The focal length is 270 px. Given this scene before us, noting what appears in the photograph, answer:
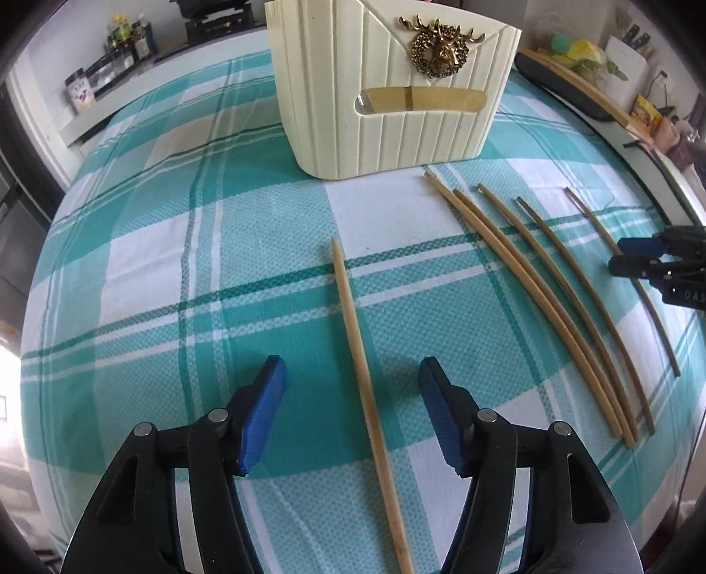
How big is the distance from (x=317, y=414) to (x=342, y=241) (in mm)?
93

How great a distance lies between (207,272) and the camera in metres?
0.143

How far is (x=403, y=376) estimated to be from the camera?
0.120 metres

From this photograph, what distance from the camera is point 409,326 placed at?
0.432 feet

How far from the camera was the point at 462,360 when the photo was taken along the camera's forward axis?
0.123 metres

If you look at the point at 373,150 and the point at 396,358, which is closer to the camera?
the point at 396,358

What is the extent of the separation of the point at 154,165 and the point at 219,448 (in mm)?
269

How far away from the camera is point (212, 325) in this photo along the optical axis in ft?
0.424

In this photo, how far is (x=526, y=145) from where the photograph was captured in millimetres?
217

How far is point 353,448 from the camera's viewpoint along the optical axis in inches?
4.16

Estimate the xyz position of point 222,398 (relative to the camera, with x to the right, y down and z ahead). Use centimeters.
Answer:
(-6.1, 5.1, 11.3)

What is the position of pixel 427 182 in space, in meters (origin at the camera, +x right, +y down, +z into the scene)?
(0.055, -0.078, 0.177)

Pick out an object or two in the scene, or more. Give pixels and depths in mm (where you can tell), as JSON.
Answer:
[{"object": "brass stag-head badge", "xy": [441, 46]}, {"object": "cream ribbed utensil holder", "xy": [388, 88], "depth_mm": 120}]

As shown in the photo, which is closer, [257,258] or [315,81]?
[315,81]

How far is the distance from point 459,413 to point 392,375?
0.154ft

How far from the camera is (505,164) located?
0.645 feet

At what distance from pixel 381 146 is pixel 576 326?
0.567 feet

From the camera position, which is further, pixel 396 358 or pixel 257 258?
pixel 257 258
